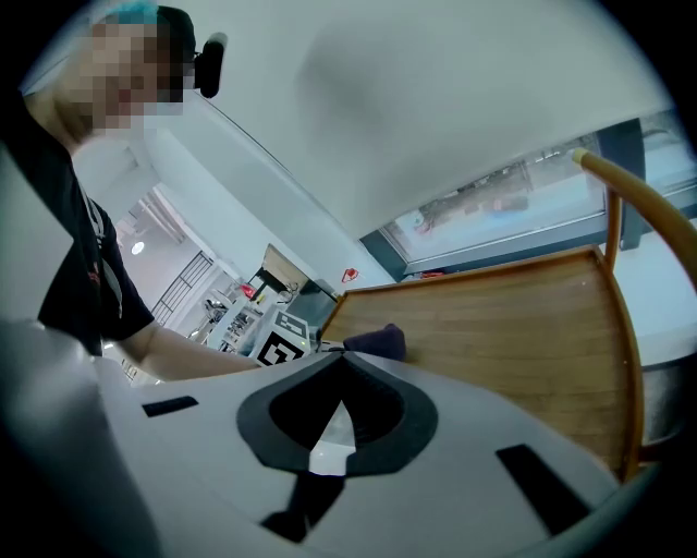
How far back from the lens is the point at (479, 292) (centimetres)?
The point at (479, 292) lies at roughly 24.1 cm from the camera.
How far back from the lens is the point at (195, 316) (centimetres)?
The point at (195, 316) lies at roughly 514.2 cm from the camera.
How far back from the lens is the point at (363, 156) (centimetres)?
The point at (363, 156) lies at roughly 39.0 cm from the camera.
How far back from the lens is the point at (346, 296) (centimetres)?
The point at (346, 296) lies at roughly 59.5 cm from the camera.
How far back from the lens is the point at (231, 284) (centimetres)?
The point at (231, 284) lies at roughly 566.9 cm from the camera.
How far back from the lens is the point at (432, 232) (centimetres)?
The point at (432, 232) lies at roughly 87.5 cm from the camera.
